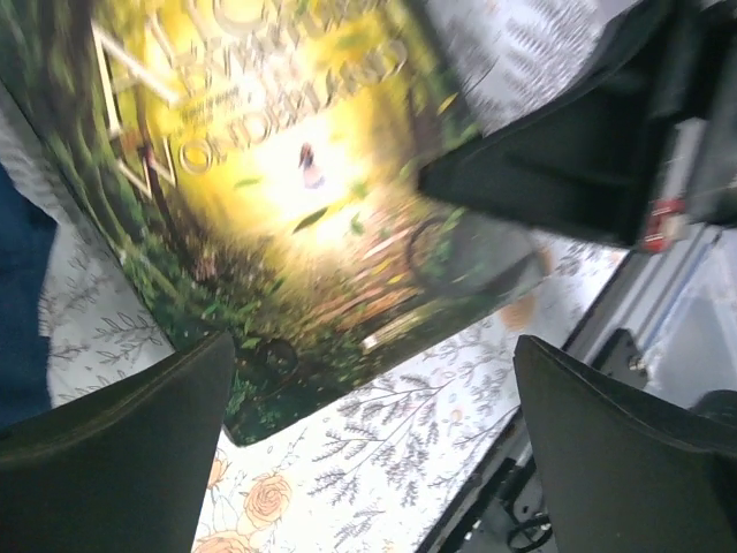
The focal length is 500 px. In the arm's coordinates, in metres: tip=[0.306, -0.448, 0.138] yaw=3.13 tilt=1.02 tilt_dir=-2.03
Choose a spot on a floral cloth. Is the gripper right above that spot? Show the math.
Floral cloth: pixel (346, 486)
Spot straight below the gripper: (288, 327)
Error right in the image ≈ 0.073 m
Error up in the image ≈ -0.107 m
Image right, in the arm's axes = (cos(yaw), sin(yaw)) = (cos(3.13), sin(3.13)) = (-1.000, 0.012)
Image up, in the arm's axes = (-sin(yaw), cos(yaw)) = (-0.012, -1.000)
Move = error right * image right + error up * image up = 0.073 * (-1.000, 0.012) + (-0.107) * (-0.012, -1.000) = (-0.072, 0.108) m
Target = tip + move = (0.306, -0.448) + (-0.072, 0.108) = (0.234, -0.340) m
Distance to move = sqrt((-0.072)^2 + 0.108^2) = 0.130 m
Lined up (within 0.02 m)? 0.130 >= 0.02, so no
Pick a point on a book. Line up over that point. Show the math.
Book: pixel (240, 120)
Spot straight below the gripper: (288, 327)
Error right in the image ≈ -0.020 m
Error up in the image ≈ 0.081 m
Image right, in the arm's axes = (cos(yaw), sin(yaw)) = (cos(3.13), sin(3.13)) = (-1.000, 0.012)
Image up, in the arm's axes = (-sin(yaw), cos(yaw)) = (-0.012, -1.000)
Move = error right * image right + error up * image up = -0.020 * (-1.000, 0.012) + 0.081 * (-0.012, -1.000) = (0.019, -0.081) m
Target = tip + move = (0.306, -0.448) + (0.019, -0.081) = (0.325, -0.529) m
Distance to move = sqrt(0.019^2 + (-0.081)^2) = 0.083 m
Already lined up (within 0.02 m)? 0.083 >= 0.02, so no
